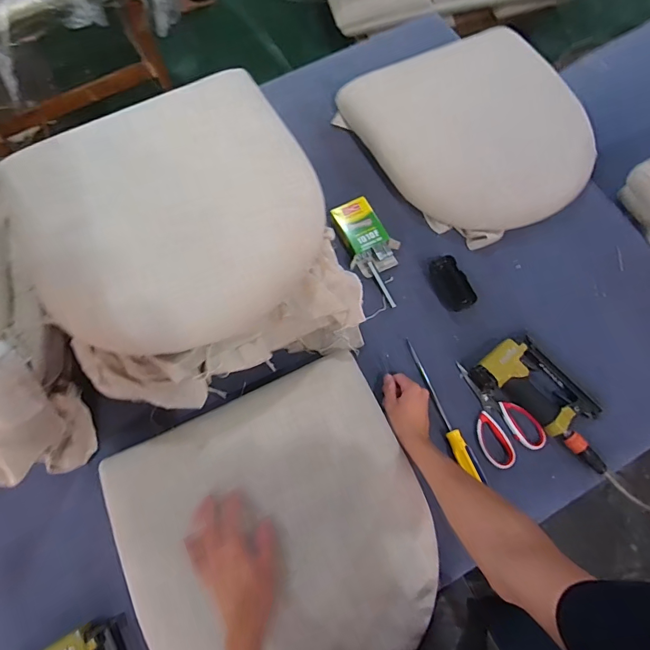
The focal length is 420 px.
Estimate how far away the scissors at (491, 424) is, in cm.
72.8
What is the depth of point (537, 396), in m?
0.706
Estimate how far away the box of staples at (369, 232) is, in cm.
82.0
